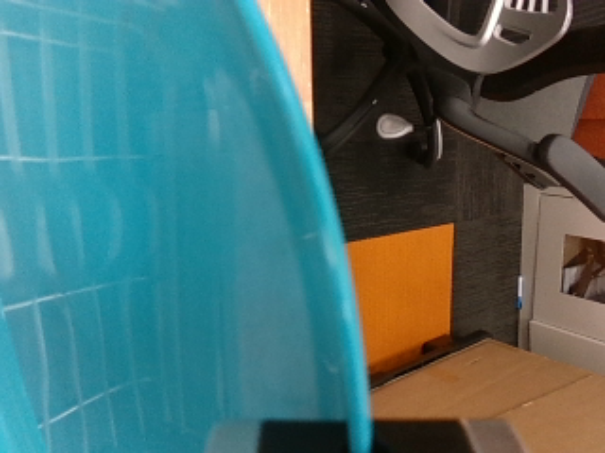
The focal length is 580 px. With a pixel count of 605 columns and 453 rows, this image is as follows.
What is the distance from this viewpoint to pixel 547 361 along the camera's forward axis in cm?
153.4

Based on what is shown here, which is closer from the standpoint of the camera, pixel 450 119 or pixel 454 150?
pixel 450 119

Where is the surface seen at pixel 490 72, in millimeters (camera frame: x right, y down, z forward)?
(256, -220, 836)

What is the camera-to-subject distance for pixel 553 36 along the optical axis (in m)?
0.738

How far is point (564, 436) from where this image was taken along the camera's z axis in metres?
1.190

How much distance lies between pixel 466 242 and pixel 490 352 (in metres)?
0.330

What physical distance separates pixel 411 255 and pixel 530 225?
0.514m

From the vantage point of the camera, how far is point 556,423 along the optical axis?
1.240 metres

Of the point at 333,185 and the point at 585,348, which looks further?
the point at 585,348

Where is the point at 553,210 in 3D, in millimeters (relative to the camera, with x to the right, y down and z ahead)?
(755, -47, 1825)

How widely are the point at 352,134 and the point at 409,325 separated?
58.8 cm

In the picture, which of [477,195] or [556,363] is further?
[477,195]

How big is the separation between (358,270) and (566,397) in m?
0.566

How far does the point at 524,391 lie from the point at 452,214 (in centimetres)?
53.4

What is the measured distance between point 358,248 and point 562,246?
74.2 centimetres

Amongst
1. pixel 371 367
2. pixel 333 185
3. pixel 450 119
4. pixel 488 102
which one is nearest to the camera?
pixel 450 119

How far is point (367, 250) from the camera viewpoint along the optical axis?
1.512 meters

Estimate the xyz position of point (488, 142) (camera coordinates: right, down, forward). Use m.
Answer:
(0.275, -0.130, 0.905)

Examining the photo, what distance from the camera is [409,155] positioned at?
1546mm

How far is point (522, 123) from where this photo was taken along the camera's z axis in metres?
1.069

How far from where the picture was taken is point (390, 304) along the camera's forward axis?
62.78 inches

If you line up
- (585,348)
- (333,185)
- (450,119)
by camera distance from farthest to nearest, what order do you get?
(585,348)
(333,185)
(450,119)

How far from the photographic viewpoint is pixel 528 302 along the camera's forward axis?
1.932 m
